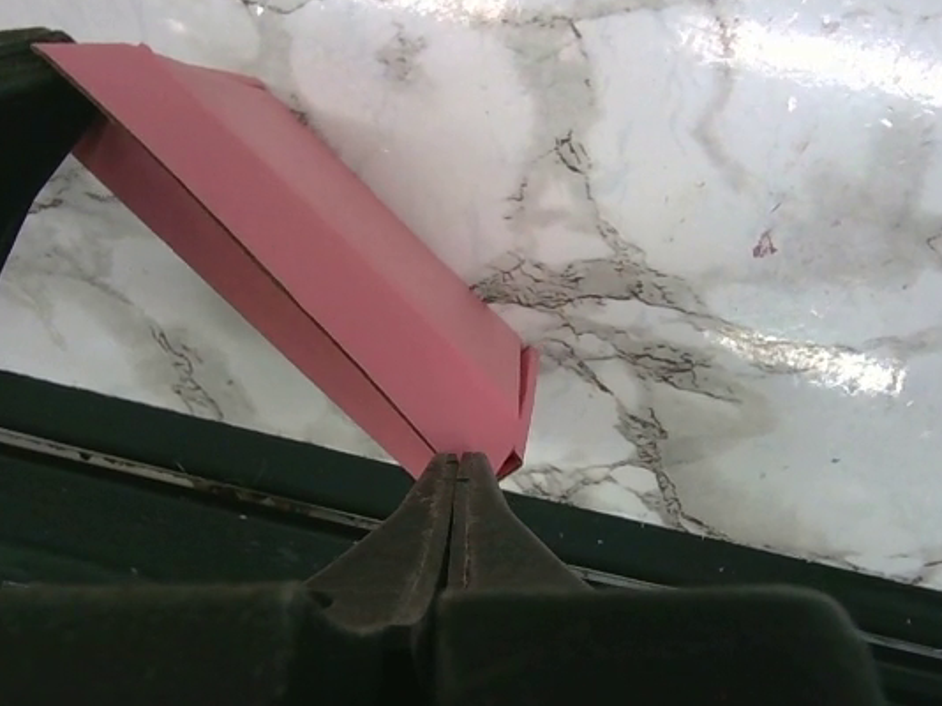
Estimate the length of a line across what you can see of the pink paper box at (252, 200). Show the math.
Physical size ≈ 12.3 cm
Edge pixels: (89, 45), (521, 456)
Size in the image = √((521 − 89)² + (456 − 45)²) = 596 px
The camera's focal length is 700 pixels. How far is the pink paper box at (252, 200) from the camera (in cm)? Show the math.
Depth = focal length × physical size / size in the image = 700 × 12.3 / 596 = 14.4 cm
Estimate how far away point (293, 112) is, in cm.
22.4
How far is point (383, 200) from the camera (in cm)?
23.0
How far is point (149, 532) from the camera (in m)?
0.290
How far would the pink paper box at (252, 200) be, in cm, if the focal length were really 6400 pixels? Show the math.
Depth = focal length × physical size / size in the image = 6400 × 12.3 / 596 = 132.1 cm
